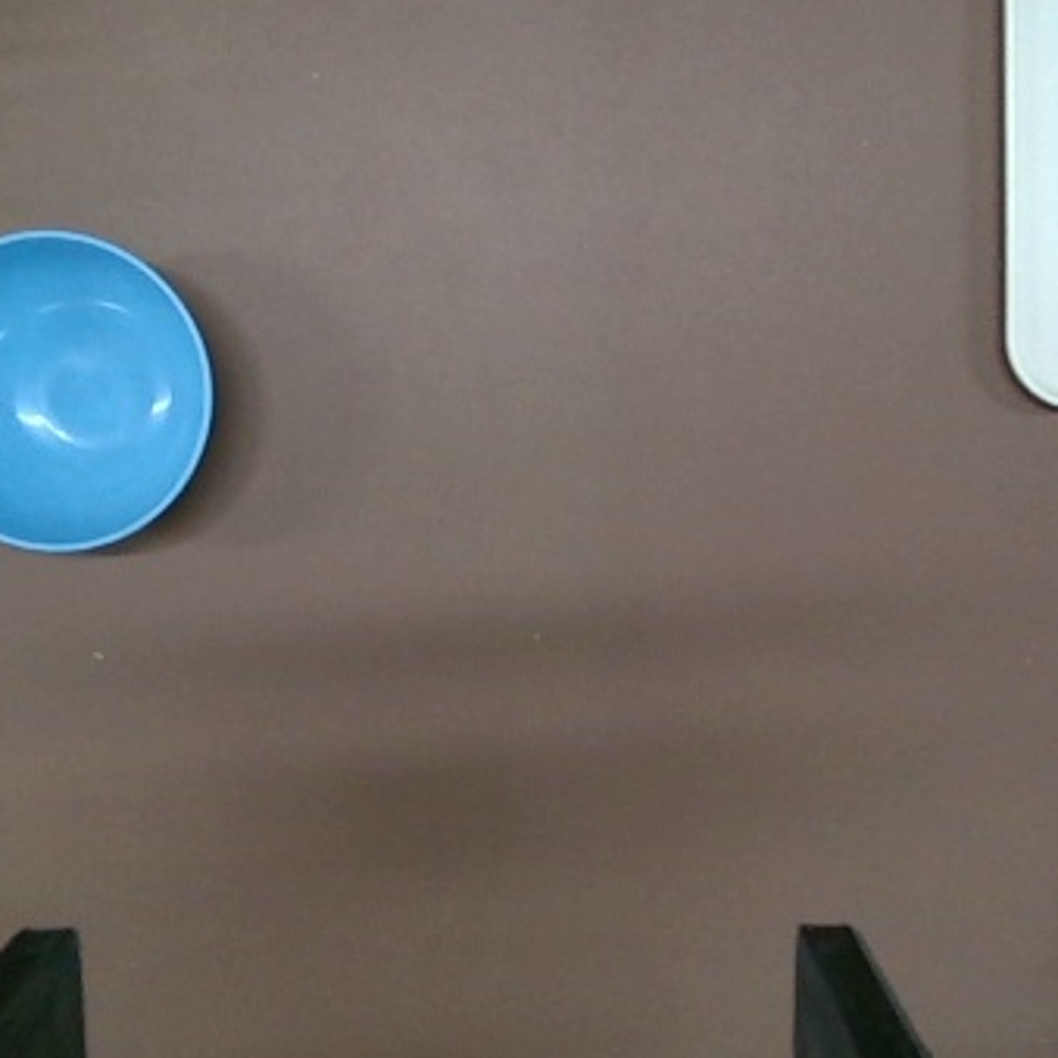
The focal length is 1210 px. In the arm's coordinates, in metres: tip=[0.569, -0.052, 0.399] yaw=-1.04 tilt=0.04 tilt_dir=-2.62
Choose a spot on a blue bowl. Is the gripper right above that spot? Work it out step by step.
Blue bowl: at (48, 363)
Spot straight below the gripper: (497, 517)
Gap right in the picture ~ -0.199 m
Gap up in the picture ~ 0.076 m
Picture right, in the arm's axes = (cos(yaw), sin(yaw)) = (cos(-1.04), sin(-1.04)) = (0.506, -0.862)
Picture up, in the arm's axes = (-sin(yaw), cos(yaw)) = (0.862, 0.506)
Move = gap right * picture right + gap up * picture up = -0.199 * (0.506, -0.862) + 0.076 * (0.862, 0.506) = (-0.035, 0.210) m
Target = tip + move = (0.569, -0.052) + (-0.035, 0.210) = (0.534, 0.158) m
Distance to move = sqrt((-0.035)**2 + 0.210**2) = 0.213 m
Lined up (within 0.02 m)? 0.213 >= 0.02, so no
